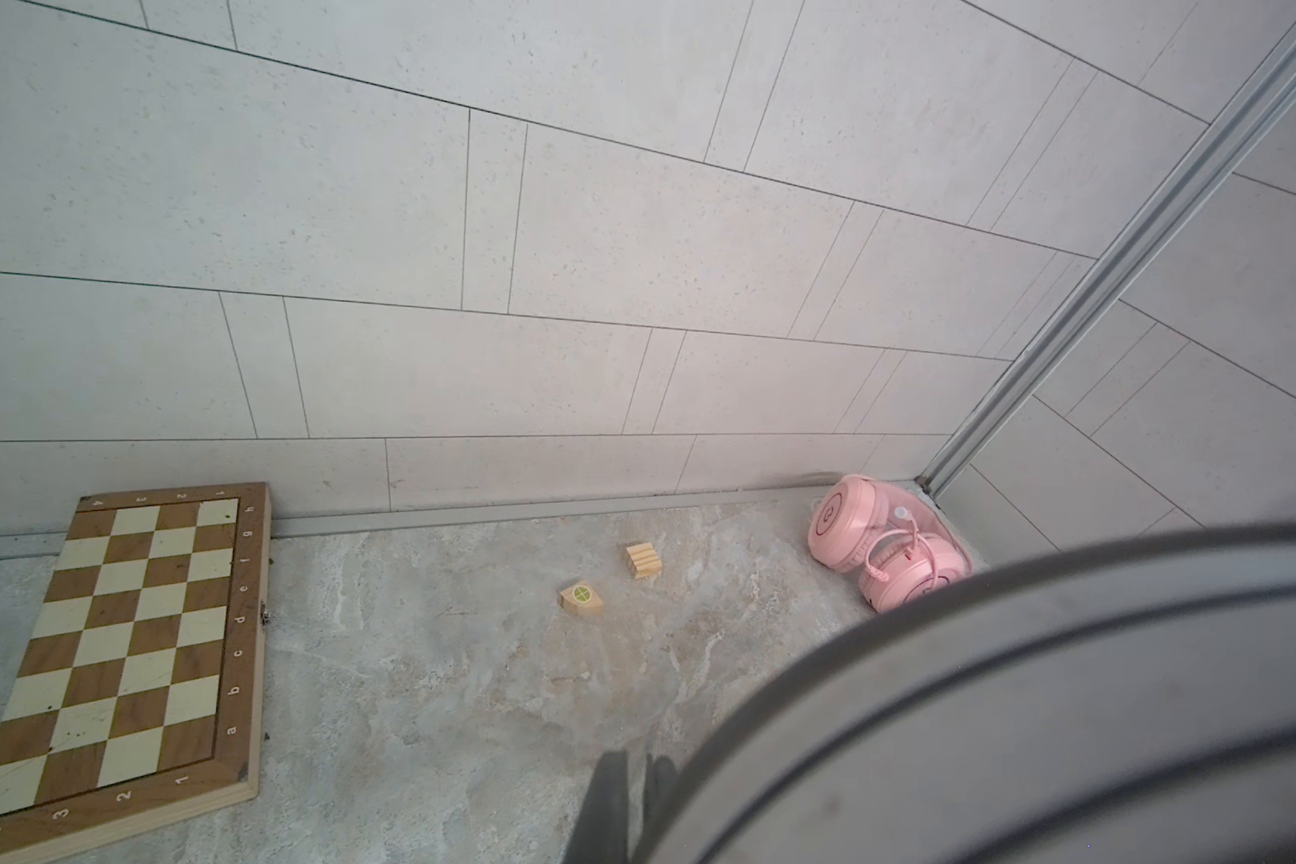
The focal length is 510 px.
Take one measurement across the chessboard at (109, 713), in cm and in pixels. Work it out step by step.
Real span ≈ 24.2 cm
Edge pixels: (104, 844), (120, 493)
Apparent span = sqrt((120 - 104)^2 + (844 - 493)^2) = 351 px
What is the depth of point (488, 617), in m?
0.450
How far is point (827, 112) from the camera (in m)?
0.396
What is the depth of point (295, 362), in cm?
39.7
